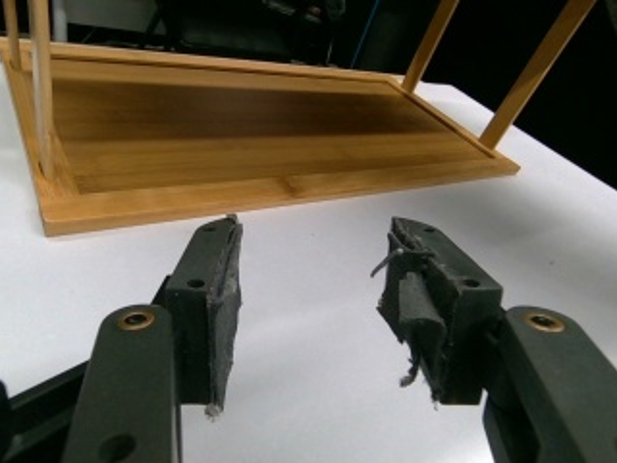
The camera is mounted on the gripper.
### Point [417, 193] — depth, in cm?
37 centimetres.

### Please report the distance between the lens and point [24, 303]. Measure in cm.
17 centimetres.

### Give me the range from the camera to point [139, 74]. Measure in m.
0.36 metres.

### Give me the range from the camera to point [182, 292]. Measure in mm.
73 millimetres.

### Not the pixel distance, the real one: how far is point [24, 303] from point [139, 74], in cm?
25 centimetres.

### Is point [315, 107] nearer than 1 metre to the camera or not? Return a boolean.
True

